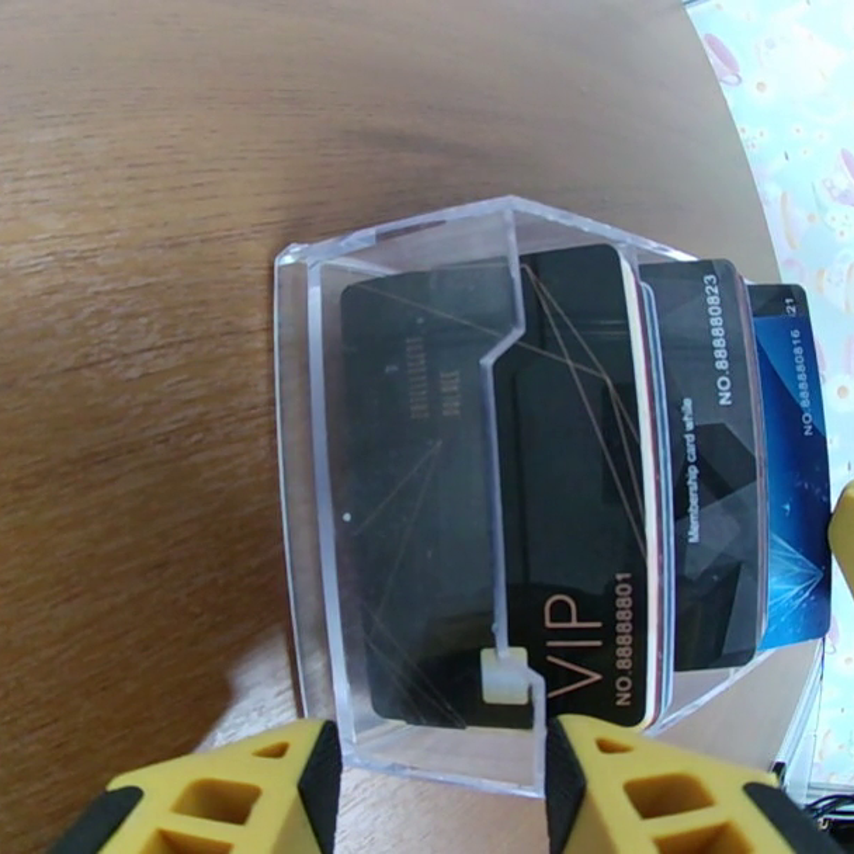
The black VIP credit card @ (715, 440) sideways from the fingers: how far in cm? Right by 4.9 centimeters.
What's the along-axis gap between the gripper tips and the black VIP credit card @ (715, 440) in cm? 3.7 centimeters.
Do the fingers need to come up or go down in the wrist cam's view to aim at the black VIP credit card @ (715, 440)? Up.
